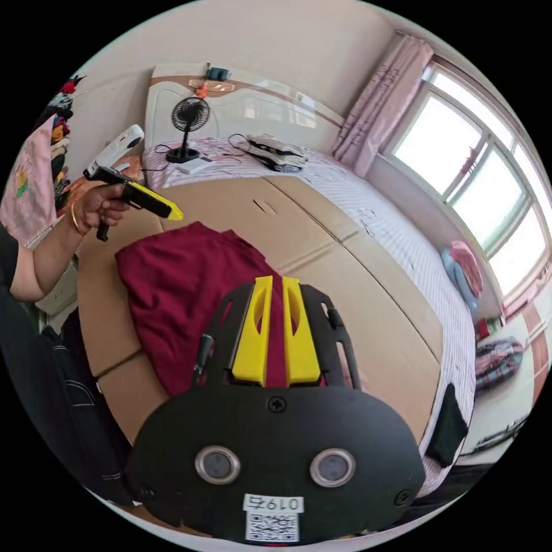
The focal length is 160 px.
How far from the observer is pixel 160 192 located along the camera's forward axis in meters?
0.464

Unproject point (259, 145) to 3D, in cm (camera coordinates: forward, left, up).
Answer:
(88.3, 11.7, 92.1)

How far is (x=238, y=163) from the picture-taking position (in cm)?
82.0

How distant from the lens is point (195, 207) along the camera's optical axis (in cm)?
47.1

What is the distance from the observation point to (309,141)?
151.2 cm

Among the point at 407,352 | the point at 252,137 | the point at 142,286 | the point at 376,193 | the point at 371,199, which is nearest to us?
the point at 142,286

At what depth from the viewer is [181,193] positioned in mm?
494

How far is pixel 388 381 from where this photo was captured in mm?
332

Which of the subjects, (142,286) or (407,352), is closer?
(142,286)

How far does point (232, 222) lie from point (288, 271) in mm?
239

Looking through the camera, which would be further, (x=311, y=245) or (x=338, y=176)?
(x=338, y=176)

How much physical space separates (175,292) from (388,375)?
59.0 centimetres

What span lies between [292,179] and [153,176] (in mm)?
775

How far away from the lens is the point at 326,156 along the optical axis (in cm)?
170.8

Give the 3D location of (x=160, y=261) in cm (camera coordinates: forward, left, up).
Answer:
(31.9, 27.0, 4.0)

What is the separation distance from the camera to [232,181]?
64.3 centimetres

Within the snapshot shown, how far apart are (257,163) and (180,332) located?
1.076 meters

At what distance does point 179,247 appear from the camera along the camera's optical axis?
14.12 inches

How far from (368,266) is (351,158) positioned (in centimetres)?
209.7

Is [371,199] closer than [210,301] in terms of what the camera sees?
No

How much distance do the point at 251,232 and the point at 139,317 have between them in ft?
1.243

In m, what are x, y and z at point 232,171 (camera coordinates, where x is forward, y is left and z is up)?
(0.737, 0.237, 0.581)

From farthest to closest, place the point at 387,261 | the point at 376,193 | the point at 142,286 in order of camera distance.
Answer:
1. the point at 376,193
2. the point at 387,261
3. the point at 142,286
